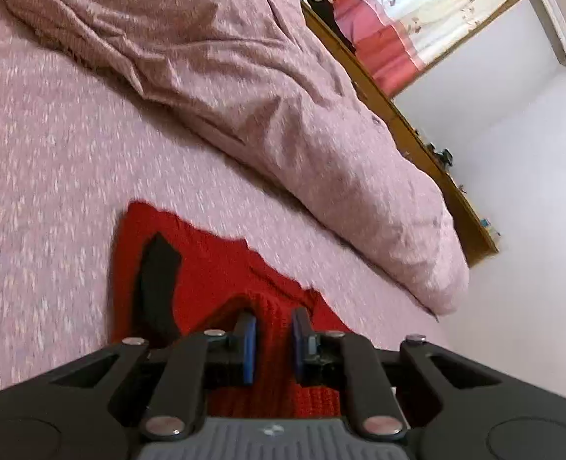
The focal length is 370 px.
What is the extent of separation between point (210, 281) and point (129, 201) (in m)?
0.124

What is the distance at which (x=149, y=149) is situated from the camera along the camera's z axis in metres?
0.458

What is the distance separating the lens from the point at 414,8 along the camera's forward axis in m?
2.220

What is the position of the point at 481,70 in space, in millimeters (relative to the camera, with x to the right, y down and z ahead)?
(1686, -1341, 2592)

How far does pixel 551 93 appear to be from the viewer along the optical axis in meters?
2.438

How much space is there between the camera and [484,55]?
2514 millimetres

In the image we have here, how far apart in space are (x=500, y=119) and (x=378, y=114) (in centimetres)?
130.7

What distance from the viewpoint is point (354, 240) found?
0.783 meters

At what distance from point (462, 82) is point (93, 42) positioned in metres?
3.029

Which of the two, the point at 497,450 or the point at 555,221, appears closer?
the point at 497,450

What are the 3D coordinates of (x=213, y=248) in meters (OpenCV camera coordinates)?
(-0.081, 0.021, 0.428)

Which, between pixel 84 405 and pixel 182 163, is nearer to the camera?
pixel 84 405

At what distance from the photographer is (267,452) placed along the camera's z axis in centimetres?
5.4

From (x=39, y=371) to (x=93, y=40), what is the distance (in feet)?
1.389

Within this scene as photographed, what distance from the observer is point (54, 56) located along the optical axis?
0.390 meters

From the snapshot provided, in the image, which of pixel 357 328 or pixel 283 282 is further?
pixel 357 328

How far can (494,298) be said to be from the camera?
201.3 cm

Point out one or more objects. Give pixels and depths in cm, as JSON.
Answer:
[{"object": "red sweater", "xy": [221, 275], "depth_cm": 40.7}, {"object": "bed", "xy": [4, 157], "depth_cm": 26.4}]
